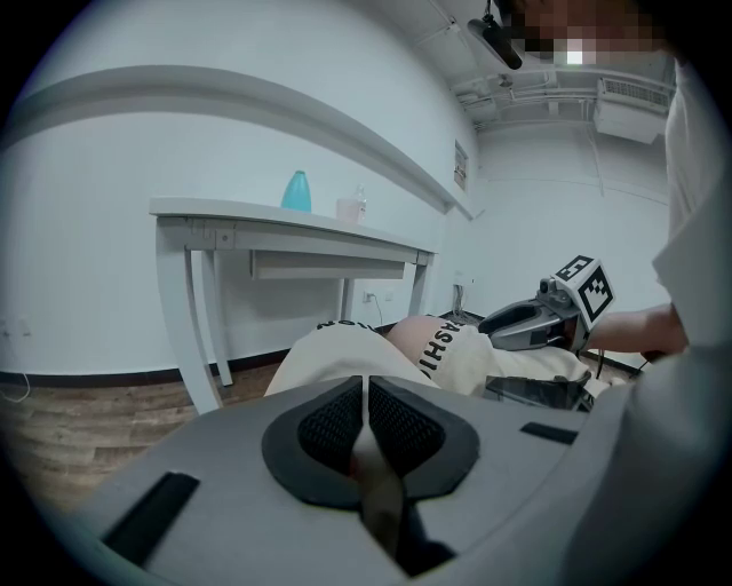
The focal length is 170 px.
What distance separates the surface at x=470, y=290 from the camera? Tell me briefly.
In this image, the depth of the surface at x=470, y=290 is roughly 225 cm.

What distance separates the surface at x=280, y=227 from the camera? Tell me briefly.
In this image, the depth of the surface at x=280, y=227 is roughly 30 cm.

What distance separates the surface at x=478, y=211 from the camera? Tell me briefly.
In this image, the depth of the surface at x=478, y=211 is roughly 208 cm.

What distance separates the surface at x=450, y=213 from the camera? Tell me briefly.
In this image, the depth of the surface at x=450, y=213 is roughly 182 cm.

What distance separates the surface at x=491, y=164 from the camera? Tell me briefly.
In this image, the depth of the surface at x=491, y=164 is roughly 184 cm.

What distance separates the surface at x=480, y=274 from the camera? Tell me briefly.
In this image, the depth of the surface at x=480, y=274 is roughly 214 cm.

